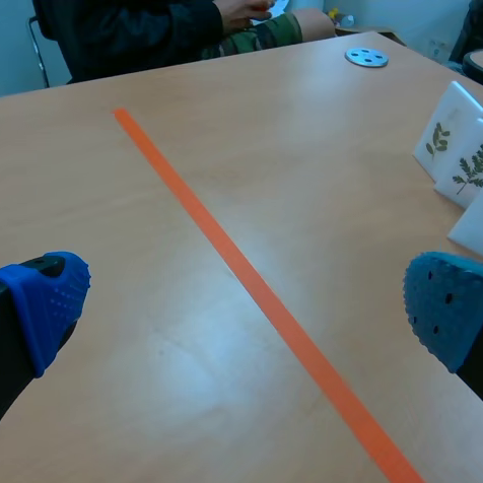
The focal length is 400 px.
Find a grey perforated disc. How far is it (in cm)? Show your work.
Pixel: (364, 56)
Edges: (345, 53), (388, 60)
Apparent size = sqrt((388 - 345)^2 + (60 - 53)^2) = 44 px
Real size ≈ 7.1 cm
Distance = focal length * real size / apparent size = 400 * 7.1 / 44 = 64.5 cm
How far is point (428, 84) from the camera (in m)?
0.611
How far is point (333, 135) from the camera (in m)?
0.506
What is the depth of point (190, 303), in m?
0.331
